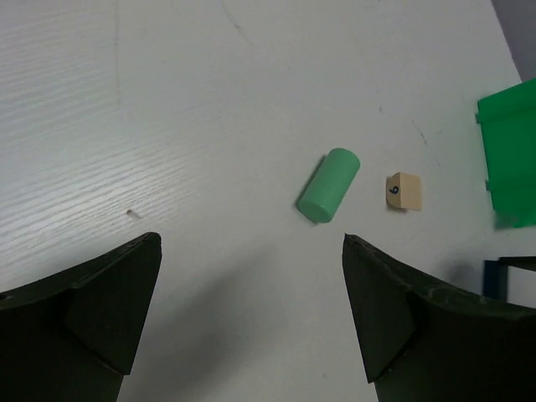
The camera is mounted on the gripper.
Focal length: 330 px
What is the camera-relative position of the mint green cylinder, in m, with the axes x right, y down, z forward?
(0.046, -0.003, 0.258)

